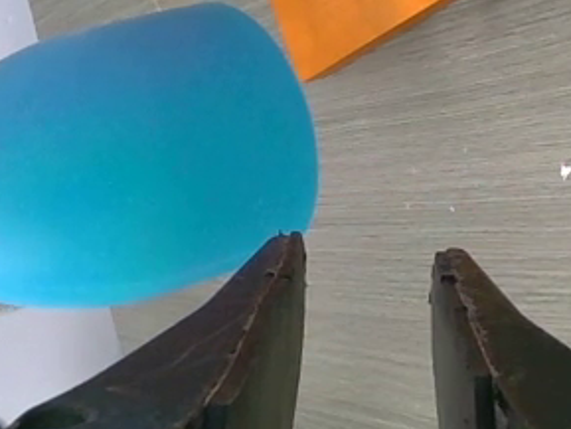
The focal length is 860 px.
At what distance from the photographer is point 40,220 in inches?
8.28

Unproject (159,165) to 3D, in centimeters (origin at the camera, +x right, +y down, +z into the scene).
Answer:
(-3.1, -1.3, 22.0)

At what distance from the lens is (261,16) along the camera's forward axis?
1.772 feet

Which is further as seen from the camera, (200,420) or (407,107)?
(407,107)

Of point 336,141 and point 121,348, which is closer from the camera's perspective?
point 336,141

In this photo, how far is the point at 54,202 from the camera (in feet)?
0.691

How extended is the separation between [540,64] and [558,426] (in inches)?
13.33

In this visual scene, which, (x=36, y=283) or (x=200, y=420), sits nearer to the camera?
(x=200, y=420)

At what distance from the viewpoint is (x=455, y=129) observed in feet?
1.428

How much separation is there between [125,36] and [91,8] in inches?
20.77

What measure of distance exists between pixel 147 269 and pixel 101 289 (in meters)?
0.012

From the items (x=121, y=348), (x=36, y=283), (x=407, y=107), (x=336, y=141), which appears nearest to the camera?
(x=36, y=283)

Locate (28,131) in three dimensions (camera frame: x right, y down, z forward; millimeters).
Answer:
(-61, -20, 213)

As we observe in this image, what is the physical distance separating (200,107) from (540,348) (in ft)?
0.494

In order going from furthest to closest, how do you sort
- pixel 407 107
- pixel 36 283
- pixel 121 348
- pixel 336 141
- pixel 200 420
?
1. pixel 121 348
2. pixel 336 141
3. pixel 407 107
4. pixel 36 283
5. pixel 200 420

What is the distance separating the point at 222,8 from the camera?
9.88 inches

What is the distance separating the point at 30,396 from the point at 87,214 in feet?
2.484

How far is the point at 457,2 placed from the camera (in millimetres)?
409

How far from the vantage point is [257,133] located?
0.770 ft

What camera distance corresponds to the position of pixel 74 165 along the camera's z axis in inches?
8.37

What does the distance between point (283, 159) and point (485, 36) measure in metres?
0.200

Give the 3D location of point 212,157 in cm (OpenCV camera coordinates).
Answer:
(-1.8, -1.5, 22.7)

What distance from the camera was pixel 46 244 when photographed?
0.695ft
